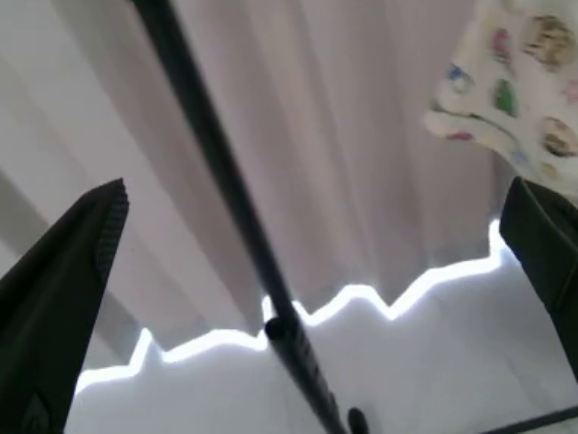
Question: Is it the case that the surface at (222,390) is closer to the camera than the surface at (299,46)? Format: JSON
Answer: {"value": false}

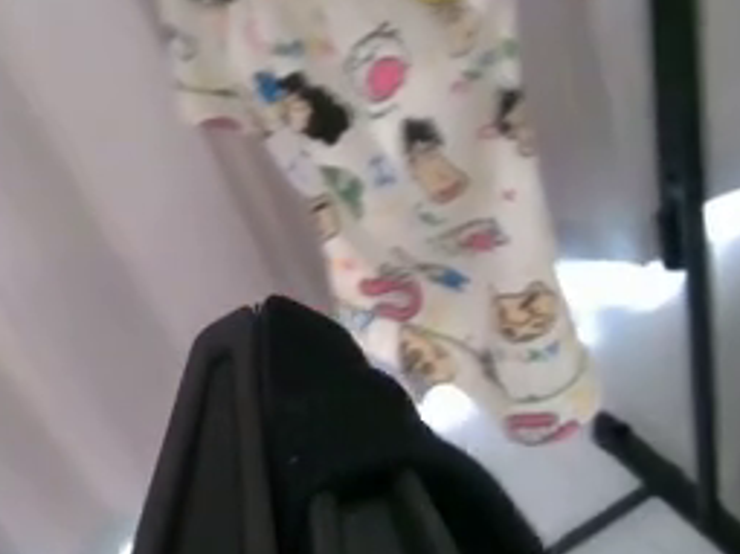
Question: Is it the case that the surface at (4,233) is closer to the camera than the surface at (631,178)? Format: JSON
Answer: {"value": true}

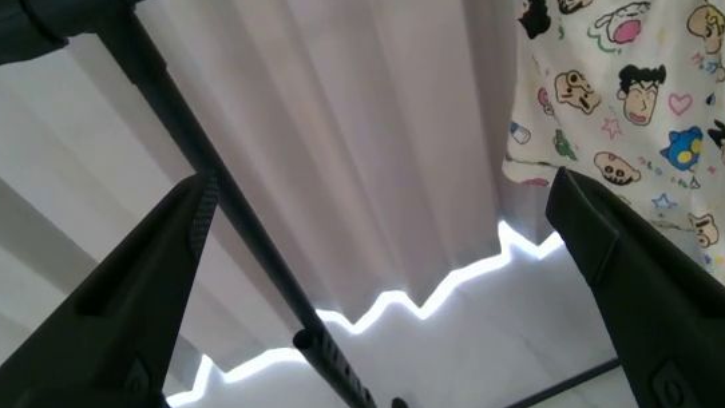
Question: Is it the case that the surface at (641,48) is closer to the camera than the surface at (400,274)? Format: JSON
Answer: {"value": true}

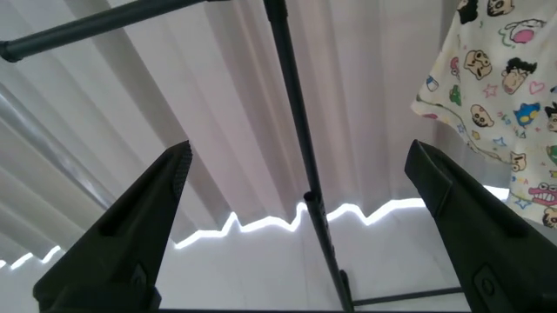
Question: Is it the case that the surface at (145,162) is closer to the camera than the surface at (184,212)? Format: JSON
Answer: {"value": true}

